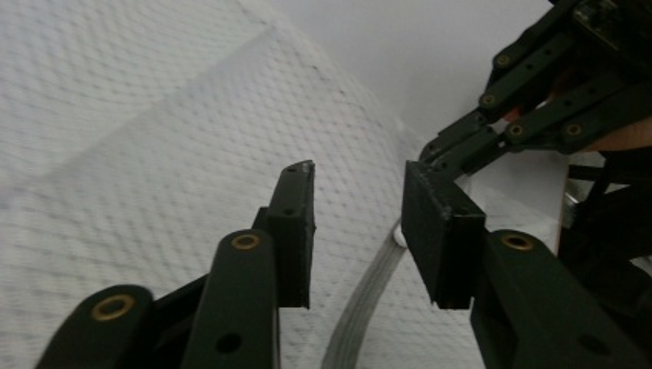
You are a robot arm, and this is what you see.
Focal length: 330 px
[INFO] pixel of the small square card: Not in view
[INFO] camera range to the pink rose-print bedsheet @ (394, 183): Pink rose-print bedsheet not visible
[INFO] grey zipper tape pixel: (369, 295)
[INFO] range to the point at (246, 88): 168mm
